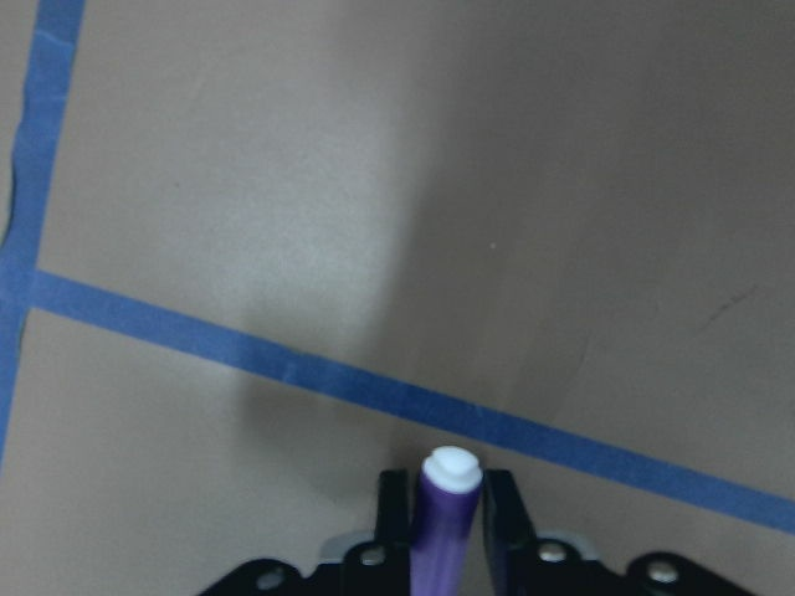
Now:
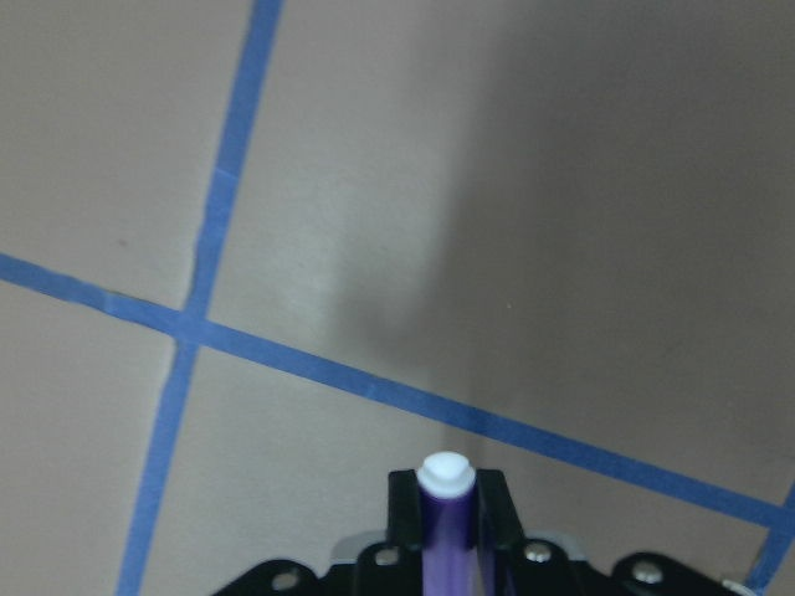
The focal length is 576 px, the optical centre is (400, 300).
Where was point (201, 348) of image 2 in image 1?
[31, 311]
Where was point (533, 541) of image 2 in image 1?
on the gripper
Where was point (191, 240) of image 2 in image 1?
[6, 145]
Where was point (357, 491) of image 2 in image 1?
[275, 514]
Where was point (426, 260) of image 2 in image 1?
[366, 173]
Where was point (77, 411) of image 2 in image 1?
out of view
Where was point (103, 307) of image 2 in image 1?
out of view
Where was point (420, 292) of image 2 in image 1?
[358, 223]
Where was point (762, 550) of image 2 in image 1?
out of view
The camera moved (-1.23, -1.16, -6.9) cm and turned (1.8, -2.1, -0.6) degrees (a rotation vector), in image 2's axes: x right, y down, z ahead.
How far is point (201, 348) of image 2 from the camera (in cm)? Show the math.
Match in image 1: (31, 311)
Lens distortion: small
Corrected for the turn = (31, 311) rotated by (-1.8, 2.1, 0.6) degrees = (60, 325)
Shift in x = 60 - 201 = -141 px
Pixels from centre = 60 - 400 = -340 px
Depth = (focal length * move right - pixels from centre * move ahead) / shift = (576 * (-1.23) - (-340) * (-6.9)) / (-141) = (-708.48 - 2346) / (-141) = -3054.48 / (-141) = 21.7 cm
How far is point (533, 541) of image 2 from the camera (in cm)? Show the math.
Match in image 1: it moves with the camera, so can't triangulate
Estimated depth: about 11.4 cm
